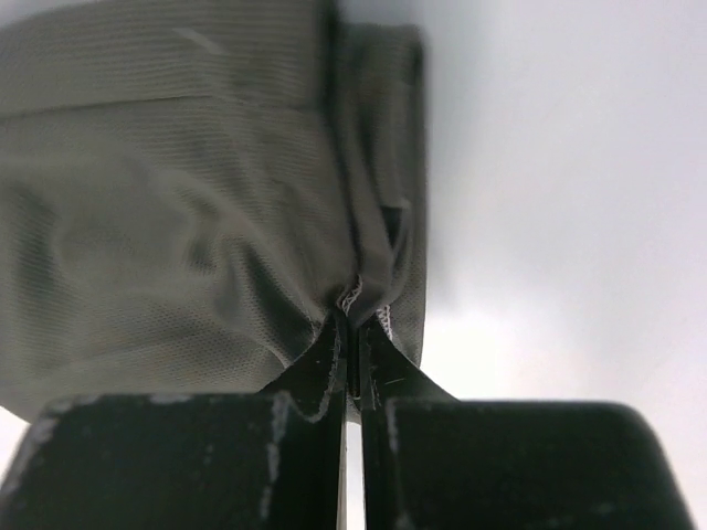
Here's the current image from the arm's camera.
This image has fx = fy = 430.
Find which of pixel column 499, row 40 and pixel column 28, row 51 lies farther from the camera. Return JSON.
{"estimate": "pixel column 28, row 51"}
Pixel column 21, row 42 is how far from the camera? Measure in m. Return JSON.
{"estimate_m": 0.115}
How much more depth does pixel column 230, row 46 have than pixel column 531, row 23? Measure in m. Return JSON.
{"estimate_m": 0.021}
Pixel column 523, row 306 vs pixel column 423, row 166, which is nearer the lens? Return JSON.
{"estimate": "pixel column 423, row 166"}
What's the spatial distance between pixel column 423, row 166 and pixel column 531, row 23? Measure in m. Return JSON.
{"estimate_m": 0.039}
